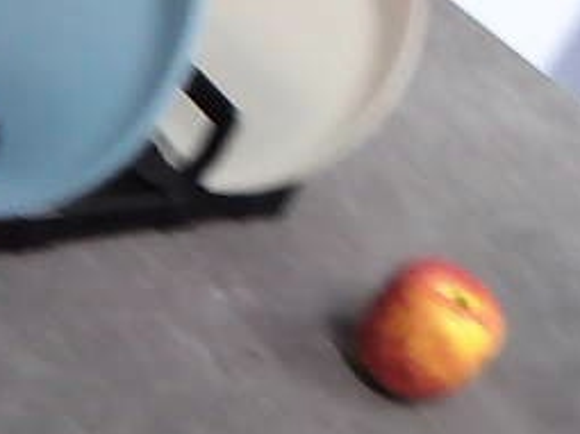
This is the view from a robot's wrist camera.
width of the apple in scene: 7.7 centimeters
